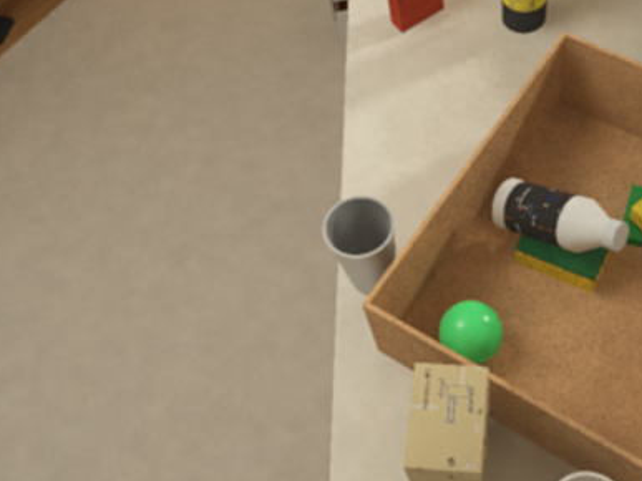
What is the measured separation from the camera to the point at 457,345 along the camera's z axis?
2.565 feet

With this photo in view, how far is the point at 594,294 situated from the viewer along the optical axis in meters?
0.835

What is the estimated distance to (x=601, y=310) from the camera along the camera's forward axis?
824mm

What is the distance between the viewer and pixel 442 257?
2.868 feet

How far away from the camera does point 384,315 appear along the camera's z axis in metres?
0.744

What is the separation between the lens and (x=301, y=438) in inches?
70.91

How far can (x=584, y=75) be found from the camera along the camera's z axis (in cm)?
90.0
